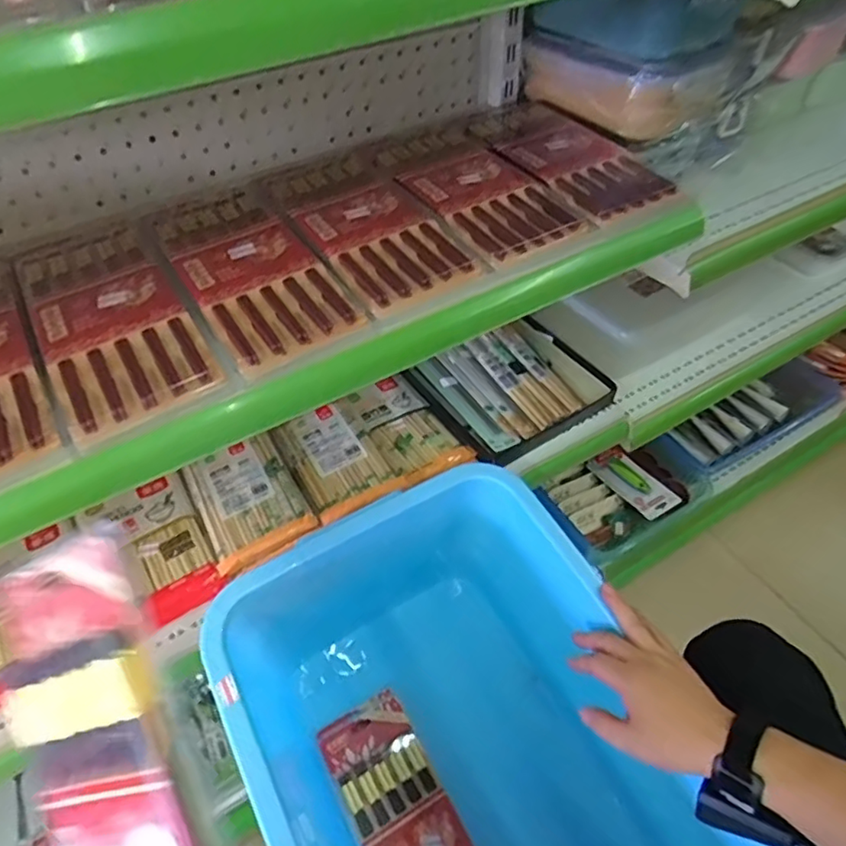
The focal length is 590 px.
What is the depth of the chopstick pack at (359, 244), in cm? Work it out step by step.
Opposite edges: (262, 184), (485, 270)
Actual size ≈ 23.2 cm
Size in the image = √((485 - 262)² + (270 - 184)²) = 239 px
Depth = focal length · actual size / size in the image = 590 · 23.2 / 239 = 57.3 cm
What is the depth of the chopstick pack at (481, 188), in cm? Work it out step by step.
Opposite edges: (368, 152), (592, 226)
Actual size ≈ 24.2 cm
Size in the image = √((592 - 368)² + (226 - 152)²) = 236 px
Depth = focal length · actual size / size in the image = 590 · 24.2 / 236 = 60.5 cm
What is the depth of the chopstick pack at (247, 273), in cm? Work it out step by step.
Opposite edges: (193, 202), (293, 358)
Actual size ≈ 16.5 cm
Size in the image = √((293 - 193)² + (358 - 202)²) = 185 px
Depth = focal length · actual size / size in the image = 590 · 16.5 / 185 = 52.6 cm
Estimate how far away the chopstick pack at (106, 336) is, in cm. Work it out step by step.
Opposite edges: (64, 241), (146, 418)
Actual size ≈ 16.2 cm
Size in the image = √((146 - 64)² + (418 - 241)²) = 195 px
Depth = focal length · actual size / size in the image = 590 · 16.2 / 195 = 49.0 cm
